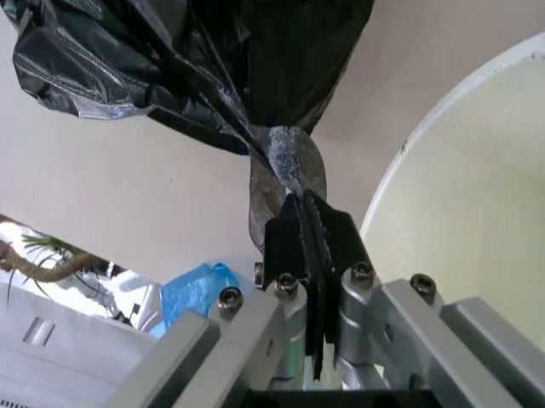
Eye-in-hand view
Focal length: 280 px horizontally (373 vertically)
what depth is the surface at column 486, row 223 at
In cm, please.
27.5 centimeters
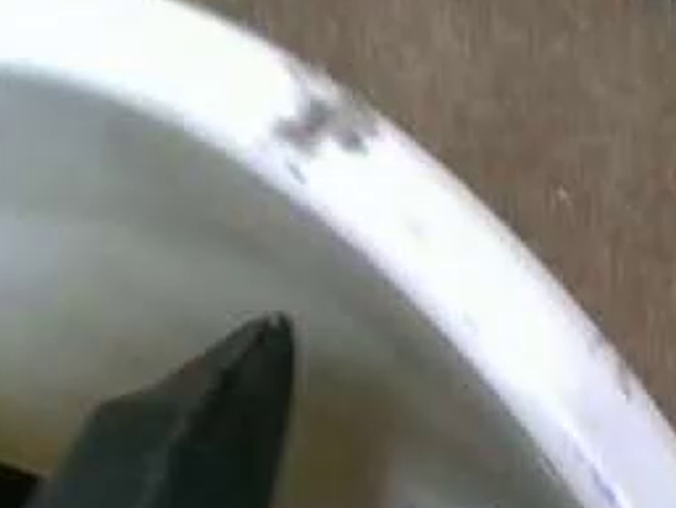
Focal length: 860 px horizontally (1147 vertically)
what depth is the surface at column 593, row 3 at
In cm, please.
36.3 centimeters
